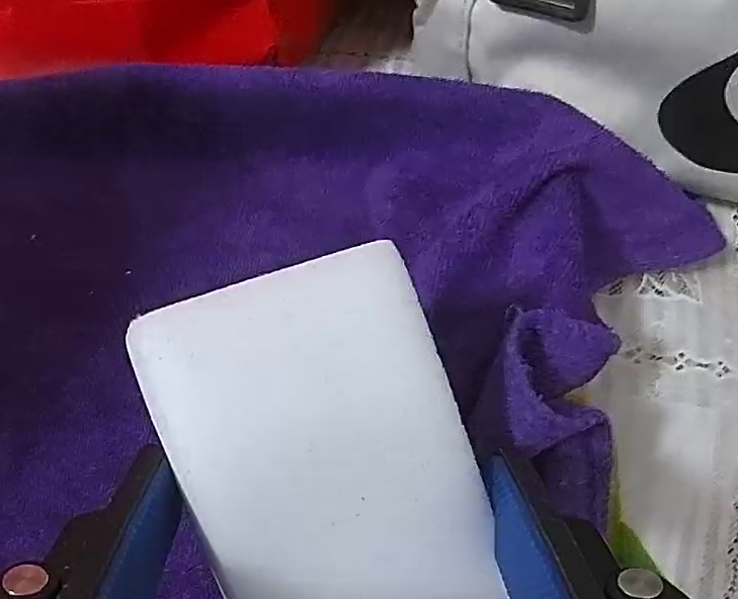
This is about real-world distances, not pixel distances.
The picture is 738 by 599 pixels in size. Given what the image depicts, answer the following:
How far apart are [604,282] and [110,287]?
0.519ft

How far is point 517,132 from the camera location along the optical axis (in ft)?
0.58

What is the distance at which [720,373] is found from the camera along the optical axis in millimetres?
170

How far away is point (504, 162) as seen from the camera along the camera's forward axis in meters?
0.17

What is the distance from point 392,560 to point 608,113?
147 millimetres

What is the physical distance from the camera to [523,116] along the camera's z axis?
17.6 centimetres

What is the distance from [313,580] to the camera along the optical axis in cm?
10.0

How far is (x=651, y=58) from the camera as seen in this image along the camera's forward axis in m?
0.16

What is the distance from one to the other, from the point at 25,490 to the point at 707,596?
0.20 meters

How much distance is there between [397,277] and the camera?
0.11 metres

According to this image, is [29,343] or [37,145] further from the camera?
[37,145]

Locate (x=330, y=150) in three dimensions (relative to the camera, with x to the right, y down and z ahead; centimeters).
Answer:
(-1.2, -4.9, 20.2)

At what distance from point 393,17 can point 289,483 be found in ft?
0.75

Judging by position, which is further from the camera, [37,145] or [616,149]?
[37,145]

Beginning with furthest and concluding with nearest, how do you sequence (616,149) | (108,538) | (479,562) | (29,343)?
(29,343) > (616,149) > (479,562) > (108,538)

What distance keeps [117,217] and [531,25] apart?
0.15 m

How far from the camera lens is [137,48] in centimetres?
22.6

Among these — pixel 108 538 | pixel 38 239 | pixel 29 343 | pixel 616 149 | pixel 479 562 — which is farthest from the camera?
pixel 38 239

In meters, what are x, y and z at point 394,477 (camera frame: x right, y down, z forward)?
(0.005, 0.031, 0.105)

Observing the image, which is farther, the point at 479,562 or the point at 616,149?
the point at 616,149

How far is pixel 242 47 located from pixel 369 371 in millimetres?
164

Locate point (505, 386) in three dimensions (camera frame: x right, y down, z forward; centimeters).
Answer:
(3.0, 1.9, 13.2)

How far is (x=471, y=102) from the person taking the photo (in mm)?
183
